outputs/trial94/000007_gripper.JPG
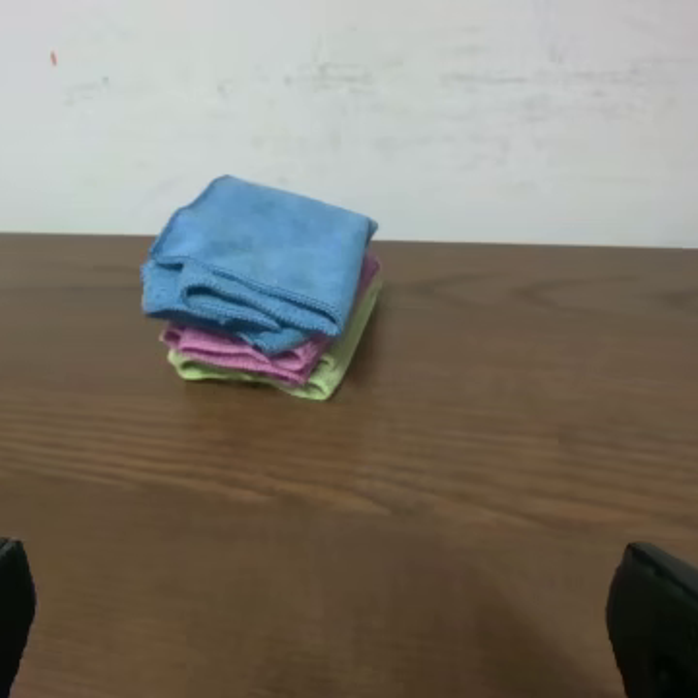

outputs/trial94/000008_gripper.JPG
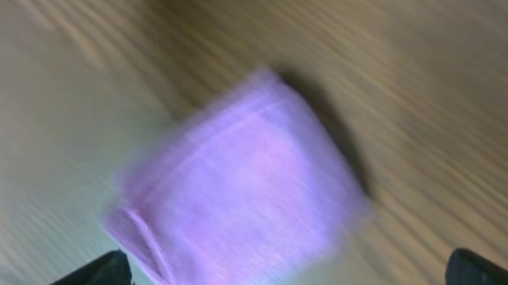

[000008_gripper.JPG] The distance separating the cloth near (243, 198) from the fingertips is 0.123 m.
